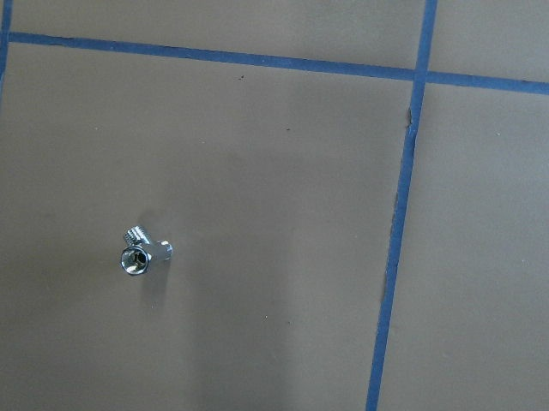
(1) If I'm looking through this camera, how far away is the point at (226, 225)? Give it in millimeters. Just the number.
Solution: 373
(2) is the point at (456, 395) further away than 160 mm from cam
Return a boolean.
Solution: true
(3) Depth reading at the point at (79, 321)? Give it in millimeters. Just the number.
Solution: 390
(4) Depth estimate for the point at (509, 137), please. Give it in millimeters. Just the number.
Solution: 347
(5) Let me know the depth of the point at (188, 297). Give it in millimeters. Just the number.
Solution: 379
